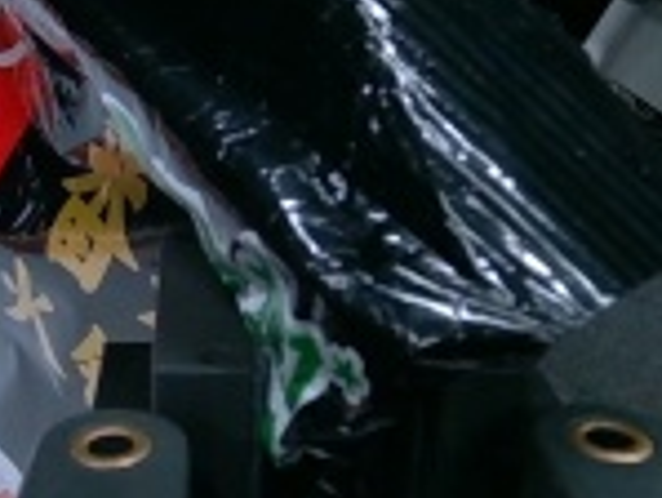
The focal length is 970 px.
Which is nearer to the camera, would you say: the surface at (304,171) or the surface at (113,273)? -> The surface at (304,171), by the look of it.
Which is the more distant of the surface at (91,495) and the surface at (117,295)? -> The surface at (117,295) is deeper.
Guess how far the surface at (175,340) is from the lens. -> I'd estimate 80 mm.
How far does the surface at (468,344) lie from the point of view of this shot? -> I'd say 74 mm.
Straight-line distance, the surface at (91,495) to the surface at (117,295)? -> My estimate is 49 mm.
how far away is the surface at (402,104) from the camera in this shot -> The depth is 79 mm.
